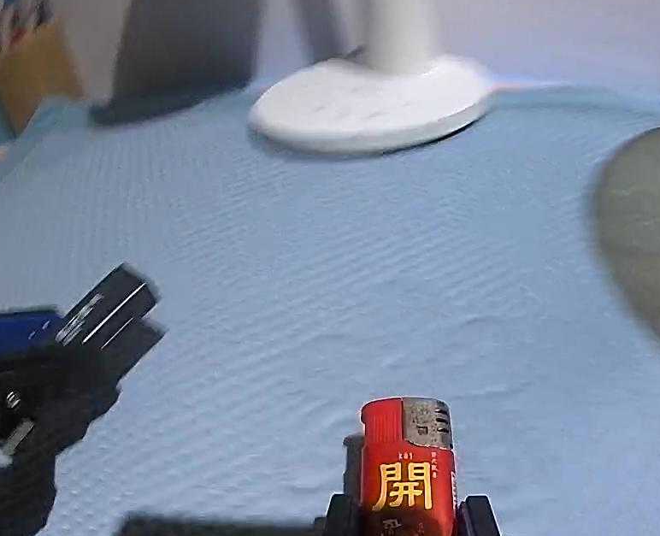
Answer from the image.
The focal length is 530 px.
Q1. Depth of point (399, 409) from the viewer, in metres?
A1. It's 0.123 metres away.

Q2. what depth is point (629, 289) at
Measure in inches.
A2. It's 7.2 inches away.

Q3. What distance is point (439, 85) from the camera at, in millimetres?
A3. Approximately 327 millimetres.

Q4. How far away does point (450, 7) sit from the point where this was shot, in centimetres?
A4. Approximately 37.8 centimetres.

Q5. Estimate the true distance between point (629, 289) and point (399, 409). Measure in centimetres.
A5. I get 12.1 centimetres.

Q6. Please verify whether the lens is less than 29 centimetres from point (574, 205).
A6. Yes

